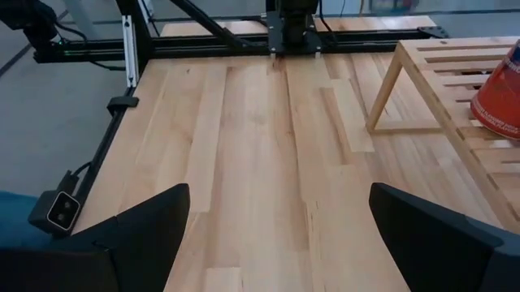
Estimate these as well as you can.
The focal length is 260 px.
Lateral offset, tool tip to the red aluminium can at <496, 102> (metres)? right: 0.201m
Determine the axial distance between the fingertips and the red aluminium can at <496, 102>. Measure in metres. 0.136m
